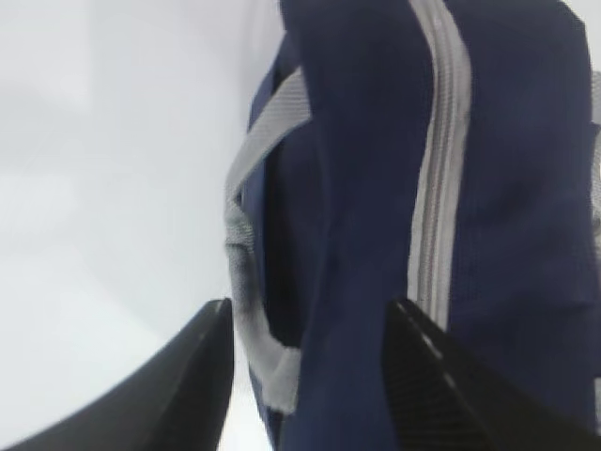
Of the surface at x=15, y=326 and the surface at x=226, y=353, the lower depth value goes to the surface at x=226, y=353.
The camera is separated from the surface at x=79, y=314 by 36.7 cm.
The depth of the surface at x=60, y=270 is 36.9 cm.
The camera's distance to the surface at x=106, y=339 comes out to 36.6 cm.
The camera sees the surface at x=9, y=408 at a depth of 36.3 cm.
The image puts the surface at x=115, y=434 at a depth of 6.4 cm.
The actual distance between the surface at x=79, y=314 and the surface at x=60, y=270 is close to 3.8 cm.
